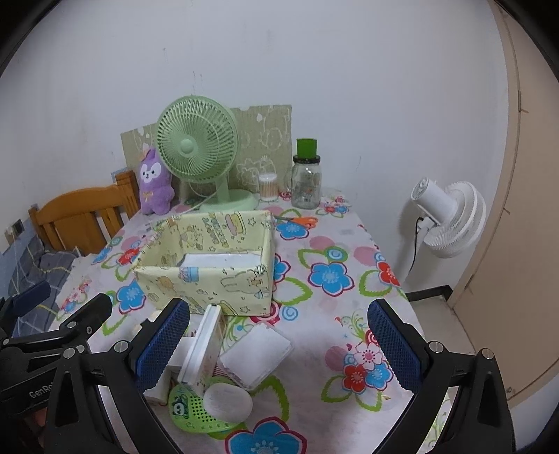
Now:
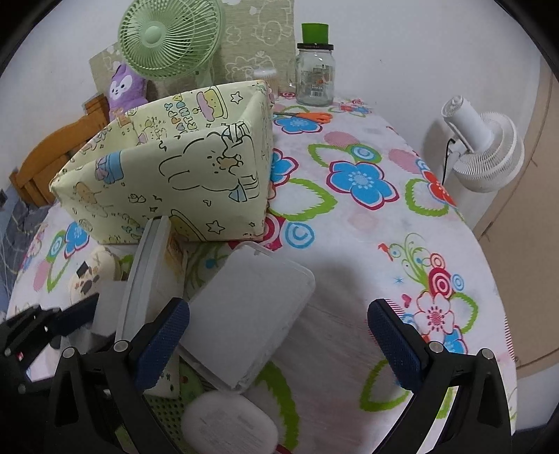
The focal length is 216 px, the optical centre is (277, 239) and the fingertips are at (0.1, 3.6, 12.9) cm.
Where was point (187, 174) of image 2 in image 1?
[235, 285]
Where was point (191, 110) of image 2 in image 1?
[221, 226]
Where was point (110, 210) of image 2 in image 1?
[180, 293]
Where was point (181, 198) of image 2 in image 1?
[229, 295]
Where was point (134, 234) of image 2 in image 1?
[192, 308]
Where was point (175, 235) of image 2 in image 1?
[222, 314]
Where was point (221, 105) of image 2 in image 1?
[242, 226]
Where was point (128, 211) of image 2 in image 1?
[193, 296]
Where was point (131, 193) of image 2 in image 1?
[199, 288]
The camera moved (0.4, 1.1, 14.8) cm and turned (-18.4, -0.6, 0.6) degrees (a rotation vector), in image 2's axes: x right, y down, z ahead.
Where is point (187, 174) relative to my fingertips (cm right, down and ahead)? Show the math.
Match in image 1: (235, 285)
Lens distortion: too large to triangulate
Depth ~ 11.6 cm
Right of the camera ~ -5.4 cm
Down from the camera ~ -3.8 cm
Offset = (right, down, depth) - fingertips = (-5.4, -3.8, 11.6) - (0.1, 3.6, 12.9) = (-5.5, -7.4, -1.3) cm
If I closed now, would that point be between the fingertips? no
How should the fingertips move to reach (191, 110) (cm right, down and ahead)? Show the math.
Match in image 1: (221, 226)
Lens distortion: too large to triangulate
Depth ~ 21.0 cm
Right of the camera ~ -10.3 cm
Down from the camera ~ -15.4 cm
Offset = (right, down, depth) - fingertips = (-10.3, -15.4, 21.0) - (0.1, 3.6, 12.9) = (-10.4, -19.0, 8.1) cm
If I closed now, would that point be between the fingertips? no
